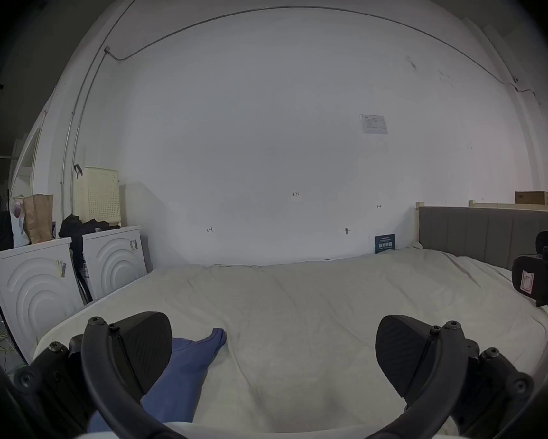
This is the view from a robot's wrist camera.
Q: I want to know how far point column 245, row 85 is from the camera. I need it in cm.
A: 120.0 cm
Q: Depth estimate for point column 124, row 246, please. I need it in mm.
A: 1014 mm
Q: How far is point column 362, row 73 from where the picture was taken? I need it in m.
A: 1.115 m
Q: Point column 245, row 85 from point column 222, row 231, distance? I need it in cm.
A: 115.9 cm
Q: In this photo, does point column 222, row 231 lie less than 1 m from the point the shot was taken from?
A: no
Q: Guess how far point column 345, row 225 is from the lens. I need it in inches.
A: 47.8 in
